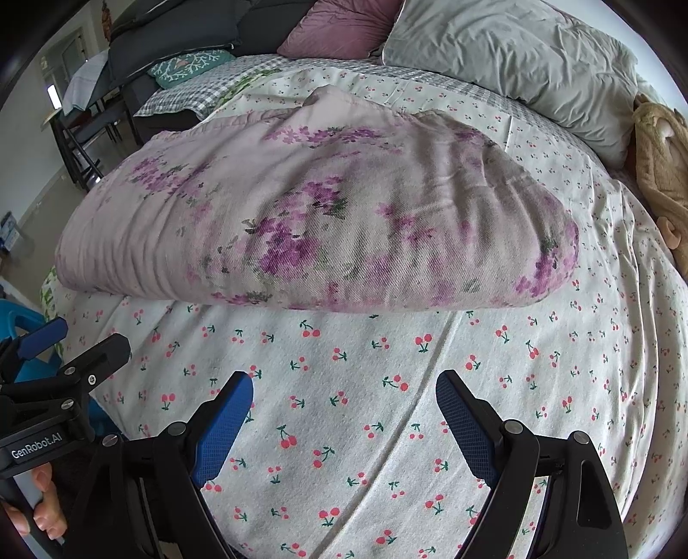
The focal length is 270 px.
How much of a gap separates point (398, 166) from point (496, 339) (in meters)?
0.160

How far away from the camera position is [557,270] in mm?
141

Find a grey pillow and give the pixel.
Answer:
(516, 56)

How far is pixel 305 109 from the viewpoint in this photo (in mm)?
196

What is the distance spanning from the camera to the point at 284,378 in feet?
0.584

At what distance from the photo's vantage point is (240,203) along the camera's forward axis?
14.9 centimetres

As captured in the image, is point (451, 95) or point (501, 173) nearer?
point (501, 173)

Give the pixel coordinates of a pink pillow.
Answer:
(339,30)

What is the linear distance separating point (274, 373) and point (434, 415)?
119 millimetres

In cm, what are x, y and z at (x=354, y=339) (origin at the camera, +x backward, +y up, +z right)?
(-19.5, -3.3, 0.6)

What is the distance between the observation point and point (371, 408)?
172 millimetres

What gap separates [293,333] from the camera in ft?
0.635

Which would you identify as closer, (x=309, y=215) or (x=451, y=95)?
(x=309, y=215)

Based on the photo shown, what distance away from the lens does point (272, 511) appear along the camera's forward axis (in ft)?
0.425

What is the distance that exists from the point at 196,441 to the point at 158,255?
0.421ft

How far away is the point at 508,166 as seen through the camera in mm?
182

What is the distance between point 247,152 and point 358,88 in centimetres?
33.3

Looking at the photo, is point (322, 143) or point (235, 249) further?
point (322, 143)

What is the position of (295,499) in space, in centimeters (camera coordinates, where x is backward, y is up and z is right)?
(-13.6, -13.8, -3.4)
